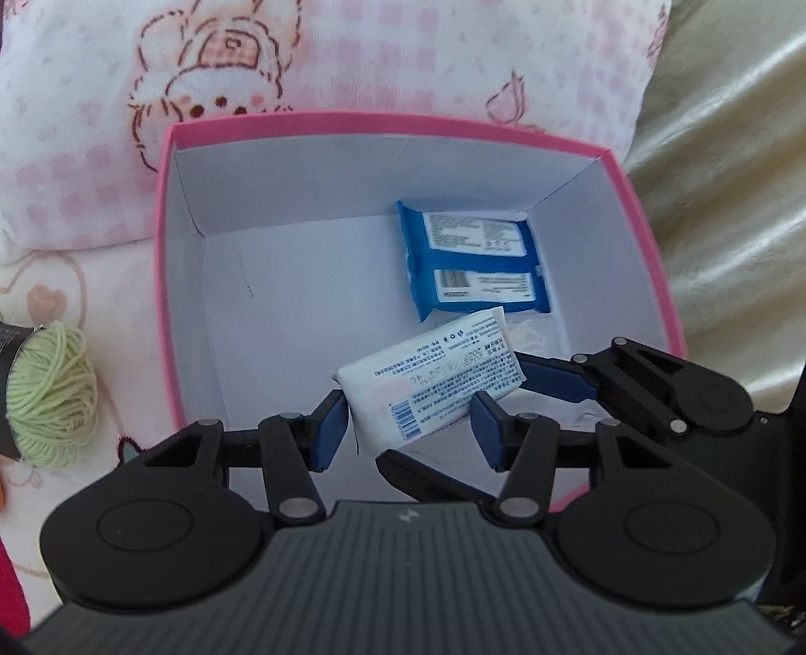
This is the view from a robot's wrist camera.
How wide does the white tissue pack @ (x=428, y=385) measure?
The span of the white tissue pack @ (x=428, y=385) from edge to edge is 0.038 metres.

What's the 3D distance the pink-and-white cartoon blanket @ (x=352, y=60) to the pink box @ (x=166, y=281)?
The estimated distance from the pink box to the pink-and-white cartoon blanket is 0.165 metres.

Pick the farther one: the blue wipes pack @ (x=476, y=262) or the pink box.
Of the blue wipes pack @ (x=476, y=262) and the pink box, the one with the larger depth is the blue wipes pack.

